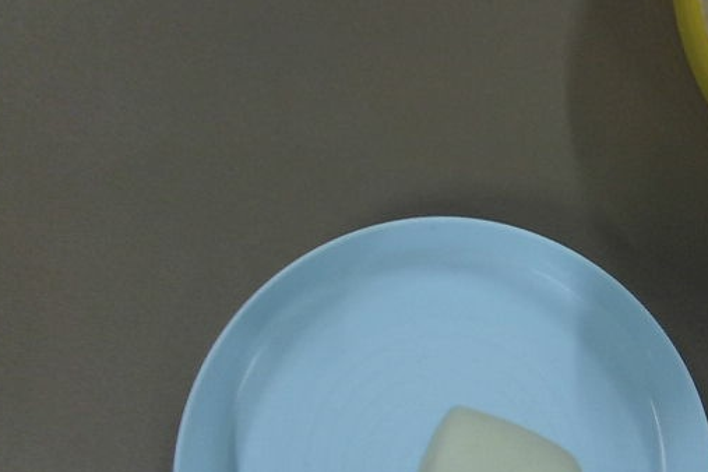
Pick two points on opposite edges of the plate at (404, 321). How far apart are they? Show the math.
Actual span ≈ 17.1 cm
Opposite edges: (189, 399), (698, 399)
Apparent span = 698 - 189 = 509 px
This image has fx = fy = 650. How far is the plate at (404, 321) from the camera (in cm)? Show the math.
Depth = focal length × actual span / apparent span = 650 × 17.1 / 509 = 21.8 cm
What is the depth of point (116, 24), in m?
0.247
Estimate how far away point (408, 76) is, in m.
0.245
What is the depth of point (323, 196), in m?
0.243
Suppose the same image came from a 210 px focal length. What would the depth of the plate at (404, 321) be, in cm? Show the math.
Depth = focal length × actual span / apparent span = 210 × 17.1 / 509 = 7.1 cm
